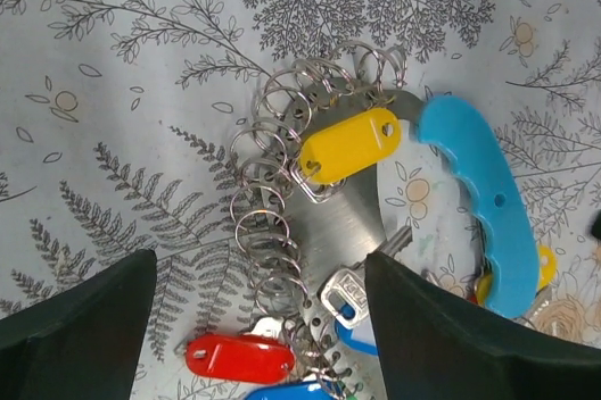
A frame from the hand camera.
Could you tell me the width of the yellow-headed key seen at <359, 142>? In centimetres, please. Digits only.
2.2

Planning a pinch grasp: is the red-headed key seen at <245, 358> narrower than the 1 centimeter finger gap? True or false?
False.

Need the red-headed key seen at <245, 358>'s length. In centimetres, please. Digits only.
4.9

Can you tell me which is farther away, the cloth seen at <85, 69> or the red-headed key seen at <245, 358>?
red-headed key

